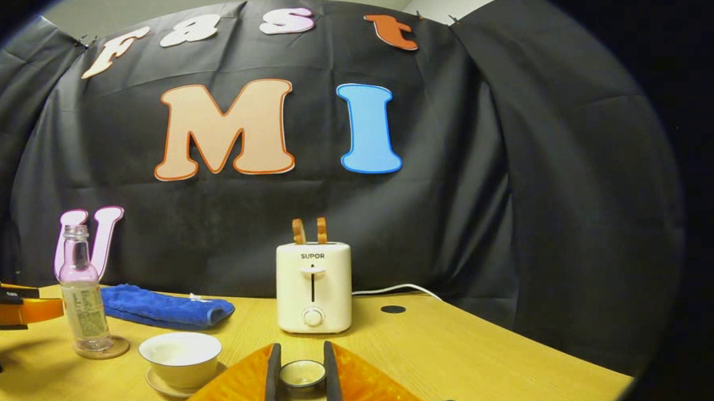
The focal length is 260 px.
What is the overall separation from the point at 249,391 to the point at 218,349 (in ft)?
0.603

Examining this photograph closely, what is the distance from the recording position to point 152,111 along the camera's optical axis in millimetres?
585

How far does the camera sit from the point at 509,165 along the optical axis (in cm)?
63.9

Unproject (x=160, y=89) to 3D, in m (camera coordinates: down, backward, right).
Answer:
(-0.471, -0.601, -0.623)

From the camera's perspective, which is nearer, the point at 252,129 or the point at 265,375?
the point at 265,375

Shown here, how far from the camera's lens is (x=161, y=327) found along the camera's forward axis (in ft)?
0.973

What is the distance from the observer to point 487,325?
378 mm

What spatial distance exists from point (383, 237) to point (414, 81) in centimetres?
62.9

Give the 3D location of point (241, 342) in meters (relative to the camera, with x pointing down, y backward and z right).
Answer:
(0.259, -0.319, -0.179)

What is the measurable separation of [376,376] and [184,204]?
2.281 ft

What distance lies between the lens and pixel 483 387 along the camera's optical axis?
0.182 metres

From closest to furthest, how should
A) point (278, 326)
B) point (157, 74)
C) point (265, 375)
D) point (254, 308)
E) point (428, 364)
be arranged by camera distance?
1. point (265, 375)
2. point (428, 364)
3. point (278, 326)
4. point (254, 308)
5. point (157, 74)

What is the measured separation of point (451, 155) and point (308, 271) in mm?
552

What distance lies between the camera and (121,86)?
0.563 metres

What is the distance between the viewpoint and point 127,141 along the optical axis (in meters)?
0.551

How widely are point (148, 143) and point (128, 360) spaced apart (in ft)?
2.285

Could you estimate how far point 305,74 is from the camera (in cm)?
73.0

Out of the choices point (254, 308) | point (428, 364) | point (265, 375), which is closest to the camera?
point (265, 375)

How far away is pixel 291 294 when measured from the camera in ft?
1.268

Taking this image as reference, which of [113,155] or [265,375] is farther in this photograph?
[113,155]

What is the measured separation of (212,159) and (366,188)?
0.438m

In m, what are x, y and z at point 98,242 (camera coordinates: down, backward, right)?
(0.108, -0.455, -0.758)

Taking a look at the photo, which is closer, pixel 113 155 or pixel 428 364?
pixel 428 364
